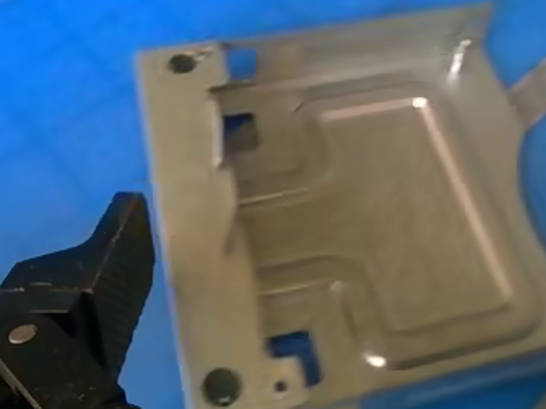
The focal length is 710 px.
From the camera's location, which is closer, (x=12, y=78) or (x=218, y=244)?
(x=218, y=244)

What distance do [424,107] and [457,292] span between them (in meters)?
0.073

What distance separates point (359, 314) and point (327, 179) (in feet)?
0.163

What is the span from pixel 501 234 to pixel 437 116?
0.052 meters

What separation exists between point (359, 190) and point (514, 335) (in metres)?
0.067

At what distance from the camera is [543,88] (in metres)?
0.265

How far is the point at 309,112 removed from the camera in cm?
25.3

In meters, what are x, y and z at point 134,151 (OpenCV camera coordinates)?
(-0.050, -0.019, 0.259)

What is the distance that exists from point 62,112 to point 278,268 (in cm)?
10.9

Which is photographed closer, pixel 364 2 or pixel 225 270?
pixel 225 270

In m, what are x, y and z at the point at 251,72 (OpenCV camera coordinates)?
(-0.007, -0.047, 0.250)

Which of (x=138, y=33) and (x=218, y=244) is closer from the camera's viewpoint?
(x=218, y=244)

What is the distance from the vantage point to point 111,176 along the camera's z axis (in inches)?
9.95

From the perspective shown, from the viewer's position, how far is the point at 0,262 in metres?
0.236

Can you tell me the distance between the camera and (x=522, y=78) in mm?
267

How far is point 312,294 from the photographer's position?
216mm

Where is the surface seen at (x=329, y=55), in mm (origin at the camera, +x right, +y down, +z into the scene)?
(20, -53, 251)

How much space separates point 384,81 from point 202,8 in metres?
0.091

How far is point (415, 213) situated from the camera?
0.230 metres

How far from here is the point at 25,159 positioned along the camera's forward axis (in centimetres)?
25.9

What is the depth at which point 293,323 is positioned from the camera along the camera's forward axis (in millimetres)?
210
